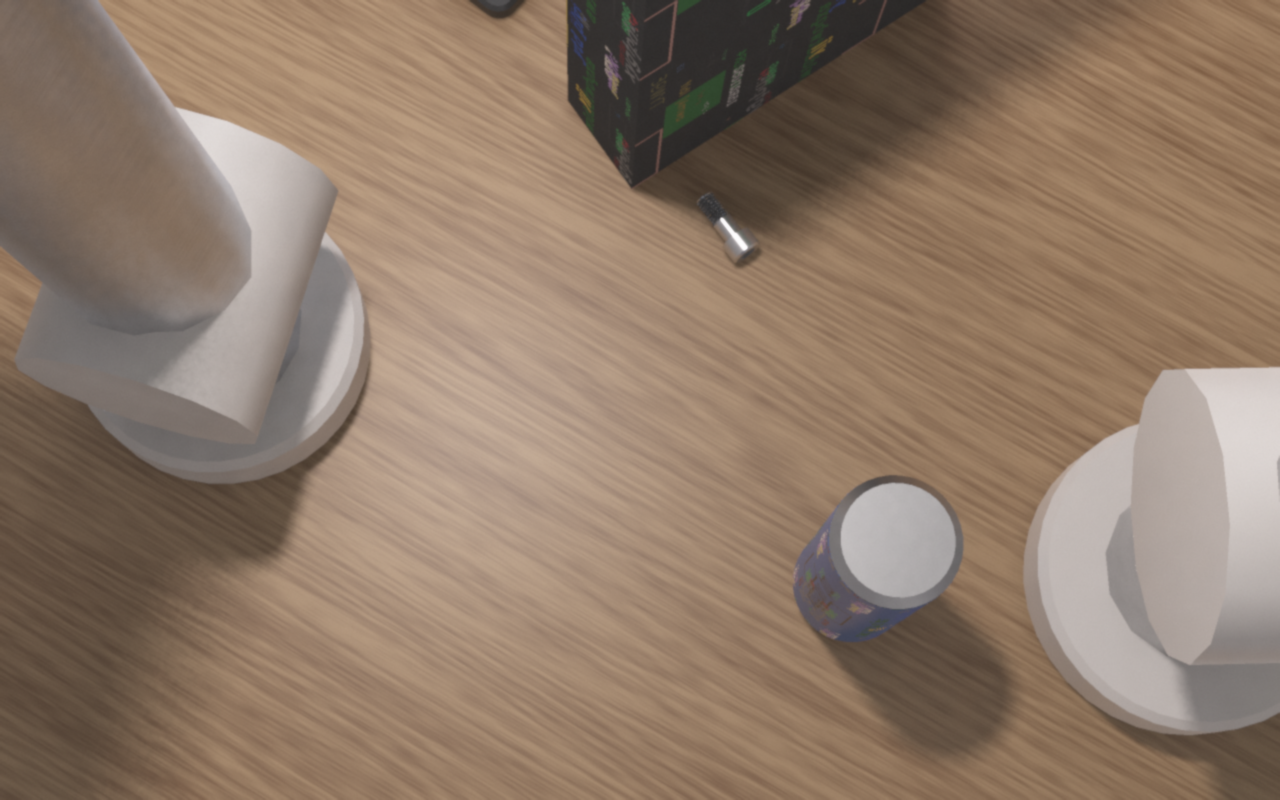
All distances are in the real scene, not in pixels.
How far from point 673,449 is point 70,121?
1.242ft

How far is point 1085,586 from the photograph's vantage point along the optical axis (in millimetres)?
806

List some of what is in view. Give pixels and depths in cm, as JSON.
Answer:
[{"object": "bolt", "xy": [728, 229], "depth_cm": 86.3}]

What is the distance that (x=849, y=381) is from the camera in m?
0.860

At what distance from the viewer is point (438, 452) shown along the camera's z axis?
84.6cm

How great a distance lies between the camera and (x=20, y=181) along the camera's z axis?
1.791 ft

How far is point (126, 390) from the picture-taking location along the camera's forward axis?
716 mm

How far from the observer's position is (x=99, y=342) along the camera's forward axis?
69.2cm

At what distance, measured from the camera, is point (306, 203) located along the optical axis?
2.413ft

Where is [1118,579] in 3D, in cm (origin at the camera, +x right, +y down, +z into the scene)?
(20.8, 7.8, 79.1)

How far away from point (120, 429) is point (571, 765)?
0.251 metres

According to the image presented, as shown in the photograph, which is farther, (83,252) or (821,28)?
(821,28)

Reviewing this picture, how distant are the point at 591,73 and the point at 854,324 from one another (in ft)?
0.571

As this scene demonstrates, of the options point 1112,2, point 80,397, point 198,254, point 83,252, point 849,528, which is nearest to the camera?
point 83,252

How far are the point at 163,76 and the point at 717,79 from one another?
277 mm

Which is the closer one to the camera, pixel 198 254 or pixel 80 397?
pixel 198 254

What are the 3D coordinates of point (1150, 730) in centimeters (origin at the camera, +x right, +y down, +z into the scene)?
(23.2, 15.0, 82.7)

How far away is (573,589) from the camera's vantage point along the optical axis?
83.3cm
